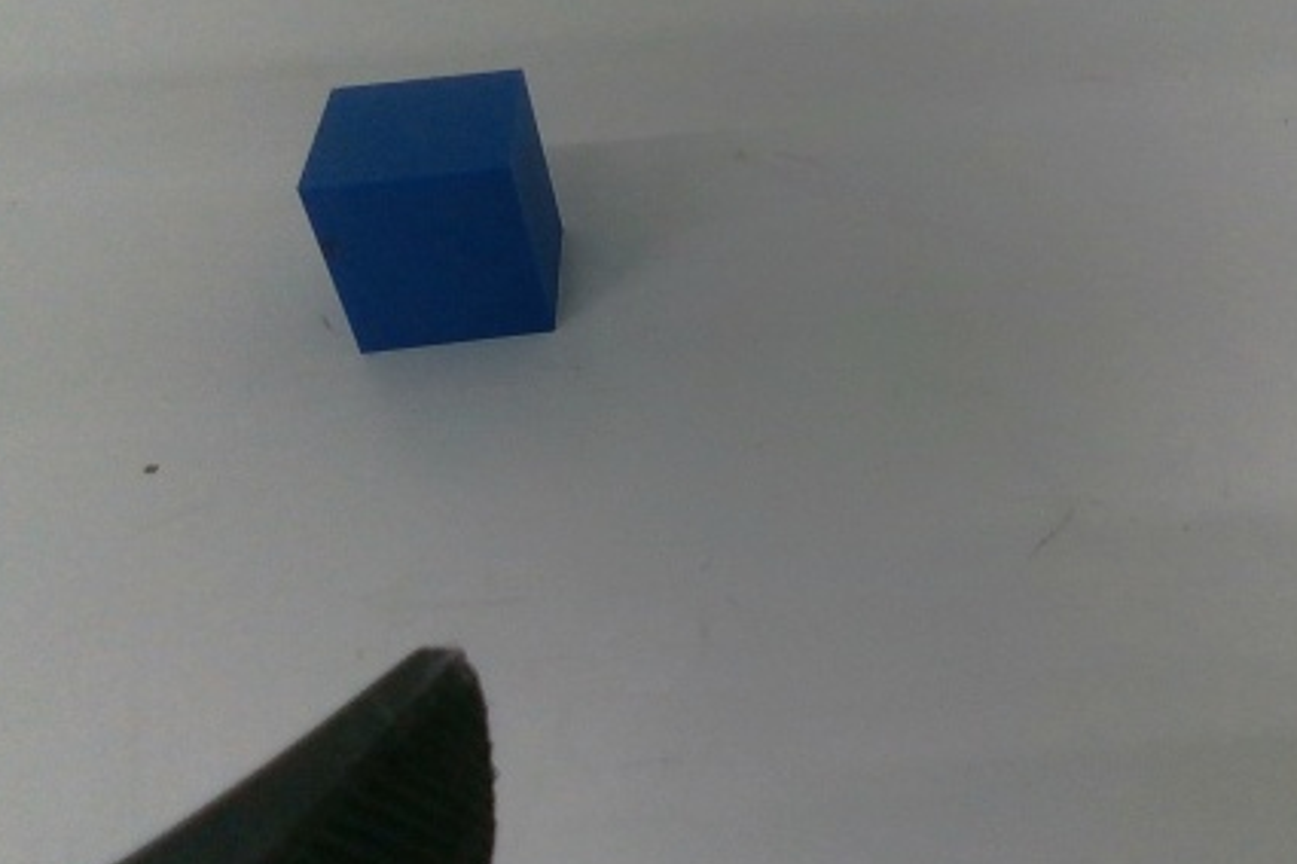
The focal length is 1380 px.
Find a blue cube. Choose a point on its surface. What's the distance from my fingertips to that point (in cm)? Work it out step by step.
Where the fingertips would meet: pixel (913, 740), depth ≈ 11.9 cm
Blue cube: pixel (431, 206), depth ≈ 34.2 cm
Forward = object depth − fingertip depth = 34.2 − 11.9 = 22.3 cm
Right of the fingertips ≈ -10.7 cm
Down from the fingertips ≈ -7.3 cm
Distance = √(forward² + right² + down²) = √(22.3² + (-10.7)² + (-7.3)²) = 25.8 cm
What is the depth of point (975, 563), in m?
0.300
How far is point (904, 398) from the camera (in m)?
0.342
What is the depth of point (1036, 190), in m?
0.409
